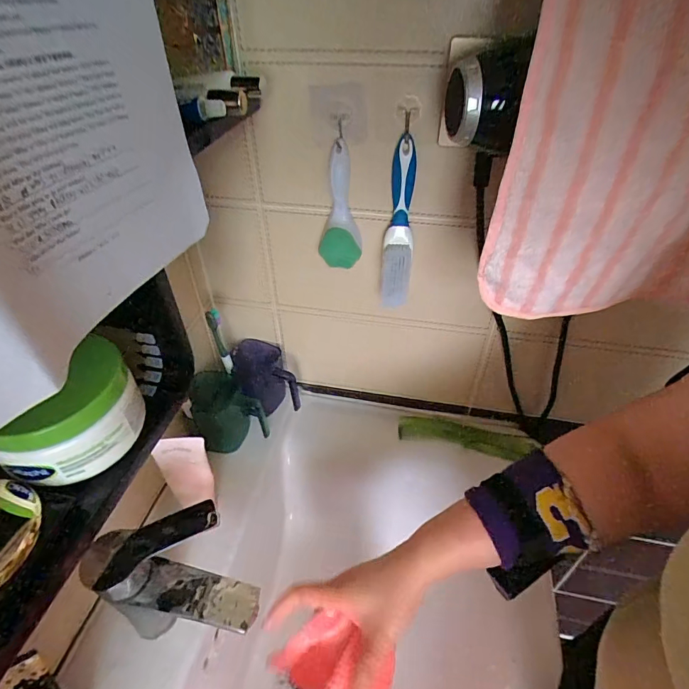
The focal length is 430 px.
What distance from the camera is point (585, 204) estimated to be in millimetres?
273

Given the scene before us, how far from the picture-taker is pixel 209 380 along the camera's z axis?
2.026 ft

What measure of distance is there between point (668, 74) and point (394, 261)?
0.911ft

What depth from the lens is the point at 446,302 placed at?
0.56 metres

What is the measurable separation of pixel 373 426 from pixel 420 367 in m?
0.12

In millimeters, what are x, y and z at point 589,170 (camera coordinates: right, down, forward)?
(151, -107, 262)

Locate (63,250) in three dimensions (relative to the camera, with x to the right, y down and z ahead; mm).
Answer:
(-119, -40, 180)

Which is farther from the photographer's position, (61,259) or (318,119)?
(318,119)

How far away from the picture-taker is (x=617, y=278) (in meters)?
0.32

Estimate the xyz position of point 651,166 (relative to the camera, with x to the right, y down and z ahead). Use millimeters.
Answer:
(186, -108, 258)

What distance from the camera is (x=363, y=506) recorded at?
60.8 cm

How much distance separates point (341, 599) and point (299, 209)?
1.362 feet

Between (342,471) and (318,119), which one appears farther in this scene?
(342,471)

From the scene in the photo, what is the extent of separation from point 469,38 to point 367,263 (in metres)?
0.25

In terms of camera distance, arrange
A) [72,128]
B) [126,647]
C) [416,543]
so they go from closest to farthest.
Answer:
[72,128] < [416,543] < [126,647]

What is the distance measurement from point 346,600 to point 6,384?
33.6 centimetres

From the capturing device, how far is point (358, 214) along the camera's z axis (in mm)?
496

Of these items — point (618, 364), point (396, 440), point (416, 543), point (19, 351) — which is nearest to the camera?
point (19, 351)

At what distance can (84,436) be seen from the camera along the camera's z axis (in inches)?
10.52

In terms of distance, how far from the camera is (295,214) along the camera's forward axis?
518mm

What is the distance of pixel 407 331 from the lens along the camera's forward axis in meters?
0.60

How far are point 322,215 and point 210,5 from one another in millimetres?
219

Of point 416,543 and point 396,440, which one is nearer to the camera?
point 416,543
